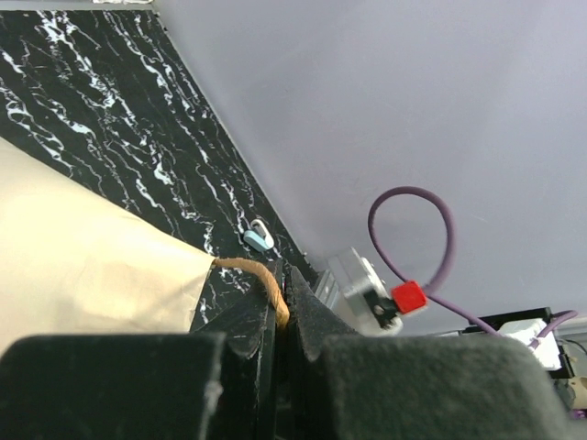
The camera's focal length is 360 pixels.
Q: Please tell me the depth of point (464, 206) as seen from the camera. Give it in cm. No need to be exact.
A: Around 74 centimetres.
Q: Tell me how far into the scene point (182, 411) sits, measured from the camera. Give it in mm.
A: Roughly 30 millimetres.
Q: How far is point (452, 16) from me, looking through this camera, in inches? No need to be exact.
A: Depth: 23 inches.
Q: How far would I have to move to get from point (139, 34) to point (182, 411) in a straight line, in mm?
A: Close to 789 millimetres.
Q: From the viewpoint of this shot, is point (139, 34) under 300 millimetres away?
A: no
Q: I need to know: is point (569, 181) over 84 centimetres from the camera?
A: no
